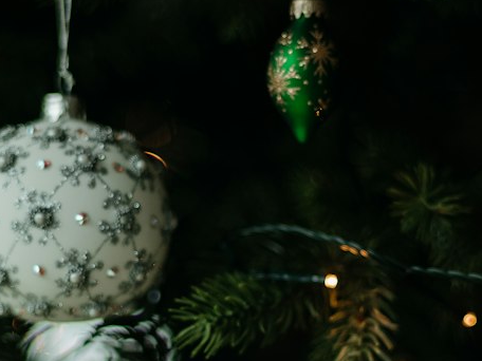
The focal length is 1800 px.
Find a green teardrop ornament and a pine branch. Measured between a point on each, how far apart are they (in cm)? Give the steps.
Green teardrop ornament: at (301, 65), depth ≈ 68.3 cm
Pine branch: at (240, 312), depth ≈ 68.8 cm
Offset across the image ≈ 9.7 cm
Depth offset = 68.8 - 68.3 = 0.5 cm
Straight-line distance = sqrt(offset across the image^2 + depth offset^2) = sqrt(9.7^2 + 0.5^2) = 9.7 cm
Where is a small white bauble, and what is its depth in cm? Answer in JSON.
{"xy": [59, 220], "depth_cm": 63.5}
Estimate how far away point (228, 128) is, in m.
0.79
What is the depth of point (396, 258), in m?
0.73
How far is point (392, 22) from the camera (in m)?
0.78
